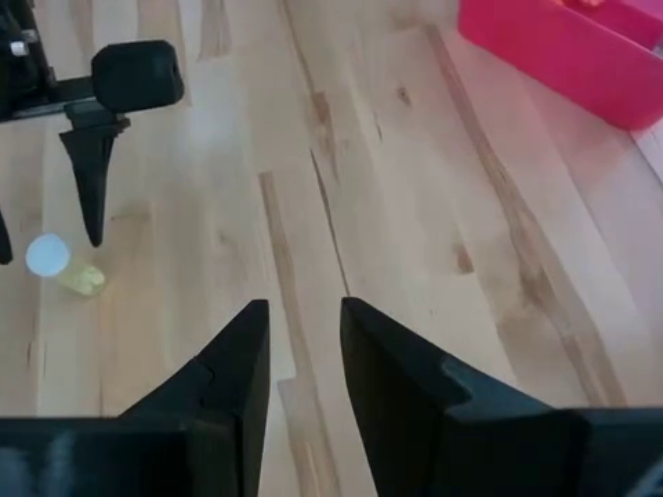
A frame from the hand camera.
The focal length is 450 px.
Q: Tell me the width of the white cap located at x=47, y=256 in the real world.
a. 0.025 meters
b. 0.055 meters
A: a. 0.025 meters
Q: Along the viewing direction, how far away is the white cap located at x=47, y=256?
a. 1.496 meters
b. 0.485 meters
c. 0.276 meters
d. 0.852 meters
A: c. 0.276 meters
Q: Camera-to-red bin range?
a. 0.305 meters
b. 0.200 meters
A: a. 0.305 meters
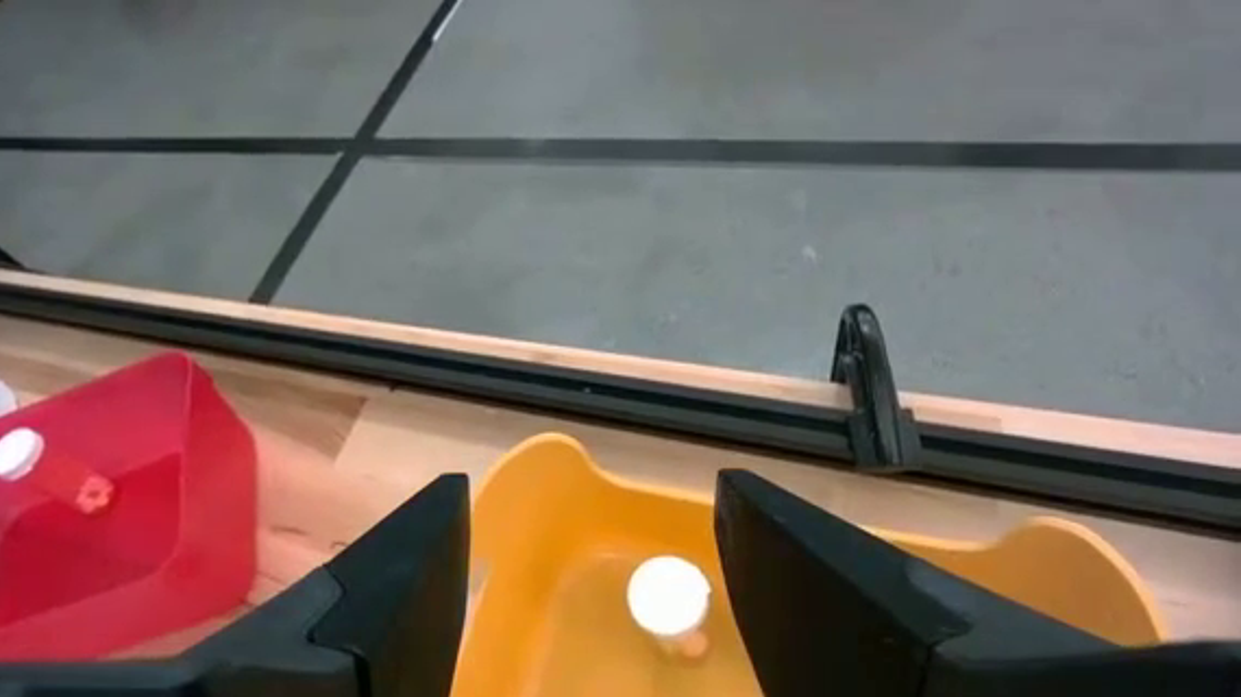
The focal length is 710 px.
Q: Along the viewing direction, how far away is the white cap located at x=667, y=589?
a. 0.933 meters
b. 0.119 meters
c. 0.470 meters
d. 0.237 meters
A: d. 0.237 meters
